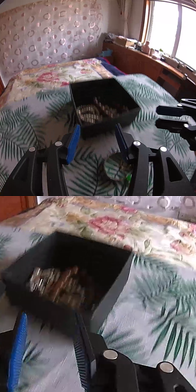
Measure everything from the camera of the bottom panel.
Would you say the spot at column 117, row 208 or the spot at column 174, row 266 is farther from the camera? The spot at column 117, row 208.
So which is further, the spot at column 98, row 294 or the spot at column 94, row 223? The spot at column 94, row 223.
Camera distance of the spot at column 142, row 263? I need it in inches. About 12.8 inches.
